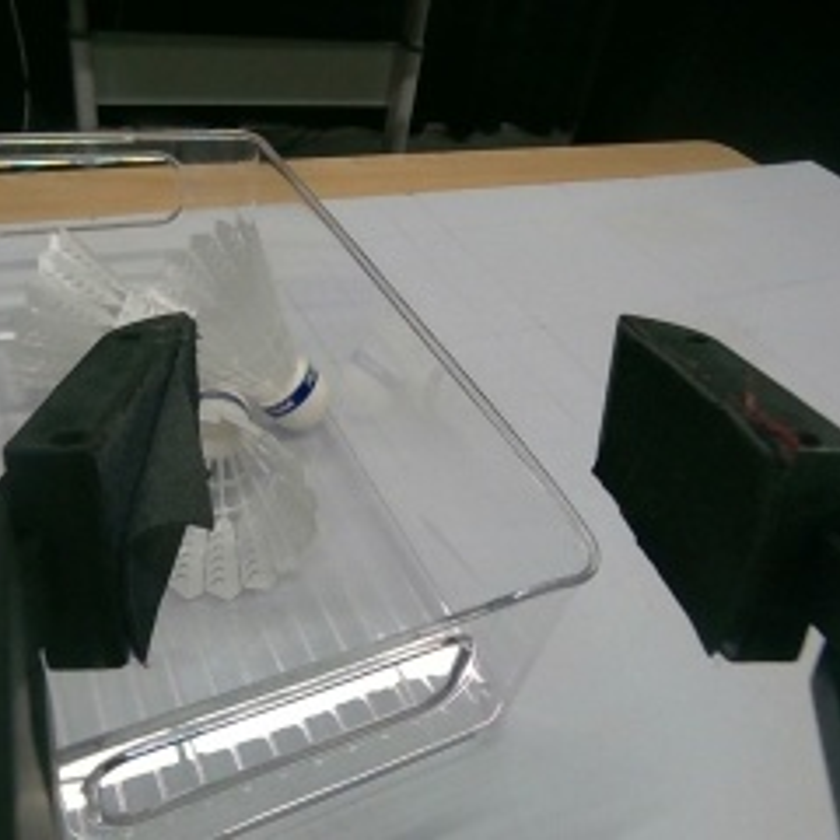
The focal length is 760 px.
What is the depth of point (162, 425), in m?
0.096
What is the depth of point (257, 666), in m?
0.230
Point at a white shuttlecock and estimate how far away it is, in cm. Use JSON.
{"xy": [218, 278], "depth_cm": 28.2}
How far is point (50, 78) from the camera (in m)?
1.540
